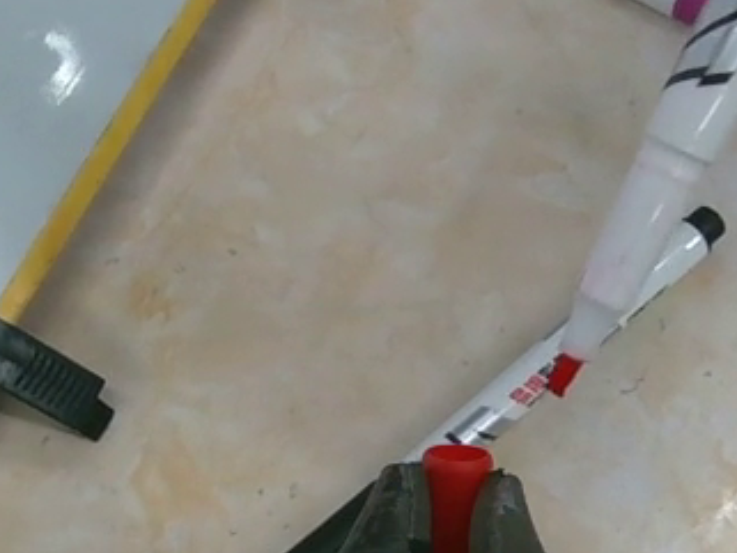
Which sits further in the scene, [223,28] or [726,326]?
[223,28]

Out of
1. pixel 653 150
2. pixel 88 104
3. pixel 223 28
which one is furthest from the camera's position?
pixel 223 28

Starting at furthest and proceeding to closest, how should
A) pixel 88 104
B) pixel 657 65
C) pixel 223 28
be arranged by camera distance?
1. pixel 223 28
2. pixel 657 65
3. pixel 88 104

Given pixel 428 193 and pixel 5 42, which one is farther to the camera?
pixel 428 193

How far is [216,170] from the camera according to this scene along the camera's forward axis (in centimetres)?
26.7

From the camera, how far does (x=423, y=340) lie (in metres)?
0.234

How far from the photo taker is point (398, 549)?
11.0cm

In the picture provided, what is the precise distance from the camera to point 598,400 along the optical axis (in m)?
0.221

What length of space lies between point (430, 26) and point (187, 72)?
68mm

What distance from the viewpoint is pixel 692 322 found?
226 mm

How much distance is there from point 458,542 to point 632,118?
156mm

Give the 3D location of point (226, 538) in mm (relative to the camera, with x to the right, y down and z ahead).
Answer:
(-31, 58, 218)

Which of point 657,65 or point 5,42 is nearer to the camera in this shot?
point 5,42

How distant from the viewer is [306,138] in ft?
0.879

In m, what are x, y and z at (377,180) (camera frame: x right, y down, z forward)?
(0.003, -0.024, 0.258)

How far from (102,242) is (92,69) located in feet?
0.142

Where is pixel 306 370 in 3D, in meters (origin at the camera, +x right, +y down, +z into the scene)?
(-0.014, 0.022, 0.235)

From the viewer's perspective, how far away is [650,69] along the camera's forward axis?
0.263 meters

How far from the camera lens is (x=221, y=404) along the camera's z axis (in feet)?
0.768

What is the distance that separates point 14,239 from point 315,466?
0.084 metres

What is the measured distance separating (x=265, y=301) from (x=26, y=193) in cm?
5.9

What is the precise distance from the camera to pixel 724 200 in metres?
0.241

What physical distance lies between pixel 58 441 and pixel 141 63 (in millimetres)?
93
